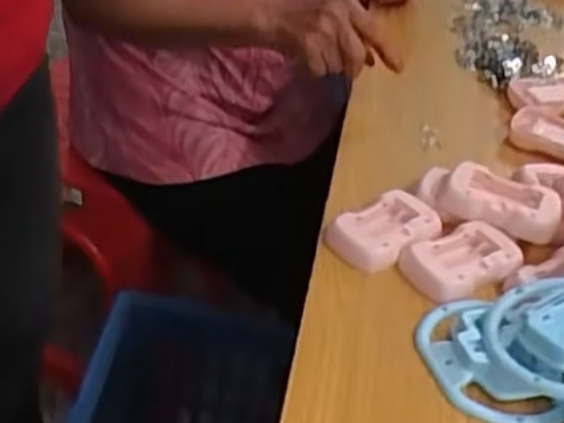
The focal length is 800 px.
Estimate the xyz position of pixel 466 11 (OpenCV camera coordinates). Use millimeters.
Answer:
(199, -220, 935)

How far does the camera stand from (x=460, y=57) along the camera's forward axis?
0.860 m

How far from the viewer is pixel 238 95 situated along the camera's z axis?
38.25 inches

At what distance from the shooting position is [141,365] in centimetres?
100.6

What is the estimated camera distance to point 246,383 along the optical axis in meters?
1.025

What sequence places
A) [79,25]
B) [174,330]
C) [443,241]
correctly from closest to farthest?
1. [443,241]
2. [79,25]
3. [174,330]

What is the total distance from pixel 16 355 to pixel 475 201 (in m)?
0.530

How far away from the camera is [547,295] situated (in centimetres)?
52.6

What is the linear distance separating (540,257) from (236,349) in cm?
45.9

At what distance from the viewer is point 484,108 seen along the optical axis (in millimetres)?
805

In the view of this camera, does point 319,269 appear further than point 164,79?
No

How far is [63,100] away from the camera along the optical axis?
1188 millimetres

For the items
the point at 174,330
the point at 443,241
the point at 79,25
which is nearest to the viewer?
the point at 443,241

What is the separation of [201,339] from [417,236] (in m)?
0.445

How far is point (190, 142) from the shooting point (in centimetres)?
94.4

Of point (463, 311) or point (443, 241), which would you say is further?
point (443, 241)

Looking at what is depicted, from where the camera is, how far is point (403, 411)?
488mm

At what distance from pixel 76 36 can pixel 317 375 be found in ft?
1.772

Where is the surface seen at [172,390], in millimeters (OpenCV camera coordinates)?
(-145, 236, 1032)

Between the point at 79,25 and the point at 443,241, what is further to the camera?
the point at 79,25

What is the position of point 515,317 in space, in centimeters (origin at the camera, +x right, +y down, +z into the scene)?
(14.4, 6.7, 52.2)

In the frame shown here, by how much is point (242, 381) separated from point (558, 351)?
58.3 cm

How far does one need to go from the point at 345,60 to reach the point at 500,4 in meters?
0.290
